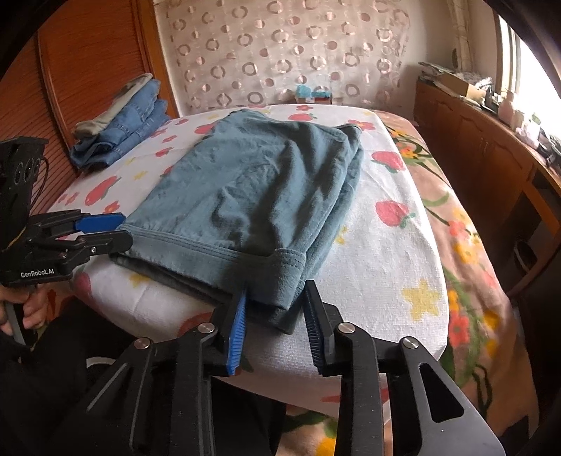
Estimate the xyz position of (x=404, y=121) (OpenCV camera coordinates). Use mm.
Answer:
(844, -722, 1080)

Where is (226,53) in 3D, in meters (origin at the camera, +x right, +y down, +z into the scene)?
(-0.458, -1.718, 1.507)

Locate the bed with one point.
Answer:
(466,245)

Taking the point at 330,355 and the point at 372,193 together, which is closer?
the point at 330,355

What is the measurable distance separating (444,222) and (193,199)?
0.636 metres

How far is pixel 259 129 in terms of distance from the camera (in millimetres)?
294

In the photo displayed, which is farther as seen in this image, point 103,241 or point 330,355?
point 103,241

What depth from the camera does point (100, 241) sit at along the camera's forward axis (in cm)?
13.9

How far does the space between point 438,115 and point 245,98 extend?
1.800 m

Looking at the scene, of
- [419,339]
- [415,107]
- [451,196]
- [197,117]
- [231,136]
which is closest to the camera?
[419,339]

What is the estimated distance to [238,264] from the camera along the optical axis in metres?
0.137

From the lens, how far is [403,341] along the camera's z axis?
0.062 metres

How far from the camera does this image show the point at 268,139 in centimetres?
27.3

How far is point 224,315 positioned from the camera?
8.7 centimetres

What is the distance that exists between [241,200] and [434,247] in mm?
170

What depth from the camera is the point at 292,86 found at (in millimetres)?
1716

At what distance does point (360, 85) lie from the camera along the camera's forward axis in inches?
60.34

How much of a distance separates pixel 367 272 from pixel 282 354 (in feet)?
0.254
